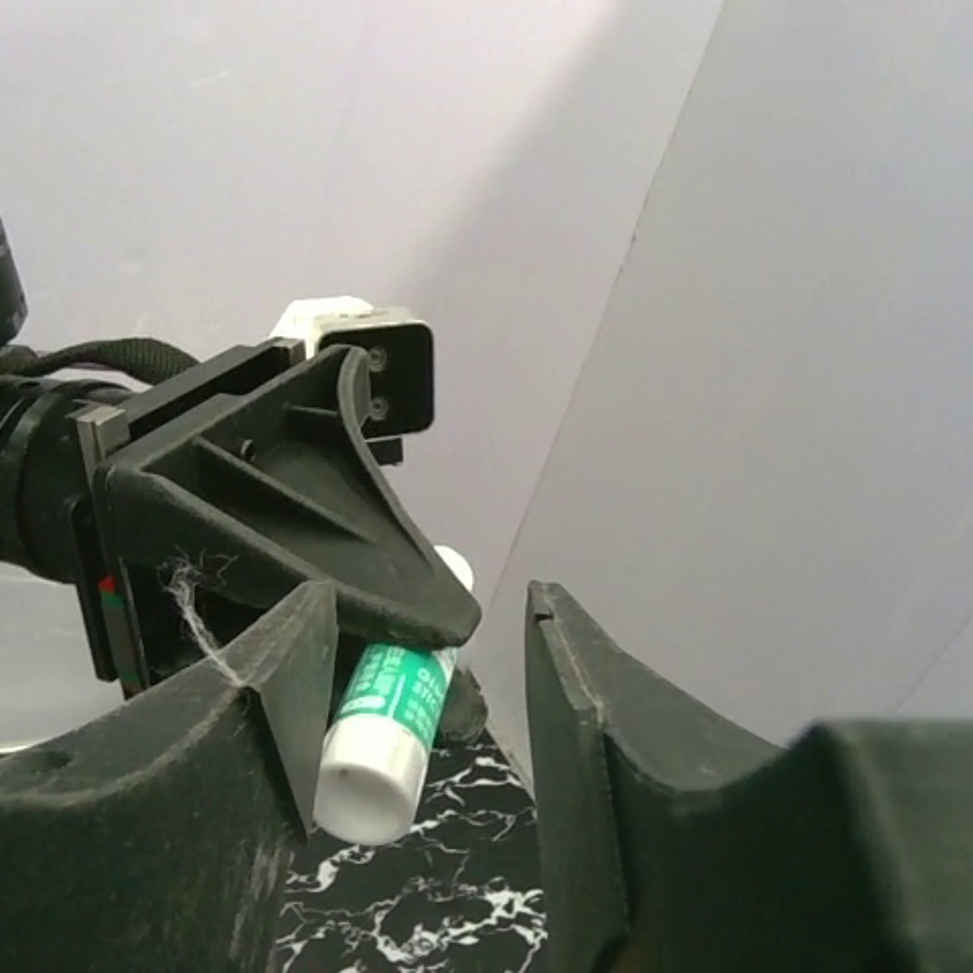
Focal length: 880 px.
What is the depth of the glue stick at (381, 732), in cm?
16.2
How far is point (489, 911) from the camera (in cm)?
73.8
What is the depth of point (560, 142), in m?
0.72
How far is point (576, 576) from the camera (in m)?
0.88
